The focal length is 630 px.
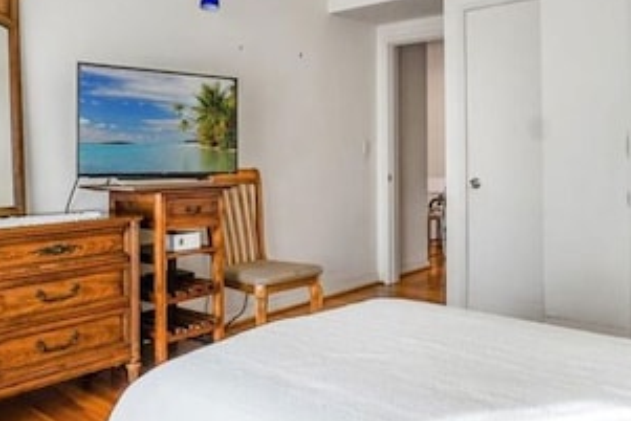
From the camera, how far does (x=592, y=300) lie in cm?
363

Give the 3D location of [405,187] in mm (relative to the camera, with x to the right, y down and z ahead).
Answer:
(835, -217, 6028)

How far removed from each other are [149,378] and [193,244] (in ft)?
6.62

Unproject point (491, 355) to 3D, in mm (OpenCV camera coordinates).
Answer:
(397, 329, 1462)

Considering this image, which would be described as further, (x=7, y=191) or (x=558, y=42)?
(x=558, y=42)

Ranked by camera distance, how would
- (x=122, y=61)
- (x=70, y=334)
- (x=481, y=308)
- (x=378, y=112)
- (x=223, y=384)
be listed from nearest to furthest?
(x=223, y=384) → (x=70, y=334) → (x=122, y=61) → (x=481, y=308) → (x=378, y=112)

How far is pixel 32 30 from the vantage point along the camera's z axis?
10.2 ft

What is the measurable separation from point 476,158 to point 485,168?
10 centimetres

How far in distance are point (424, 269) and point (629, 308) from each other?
2963mm

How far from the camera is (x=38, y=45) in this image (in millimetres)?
3126

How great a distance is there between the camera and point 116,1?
3.49 meters

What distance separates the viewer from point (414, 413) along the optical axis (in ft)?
3.66

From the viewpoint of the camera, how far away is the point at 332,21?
5.10 metres

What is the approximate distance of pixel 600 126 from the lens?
3.57 meters

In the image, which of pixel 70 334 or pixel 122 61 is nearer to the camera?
pixel 70 334

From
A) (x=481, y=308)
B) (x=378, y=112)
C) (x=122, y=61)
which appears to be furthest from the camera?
(x=378, y=112)

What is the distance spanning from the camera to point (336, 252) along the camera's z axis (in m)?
5.11

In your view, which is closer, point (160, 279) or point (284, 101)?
point (160, 279)

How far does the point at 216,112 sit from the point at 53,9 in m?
1.12

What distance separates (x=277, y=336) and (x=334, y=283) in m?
3.54

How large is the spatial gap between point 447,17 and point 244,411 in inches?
155

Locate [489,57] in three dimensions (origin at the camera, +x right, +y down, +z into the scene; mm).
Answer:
(1185, -1052, 4434)

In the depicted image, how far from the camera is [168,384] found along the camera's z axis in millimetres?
1321
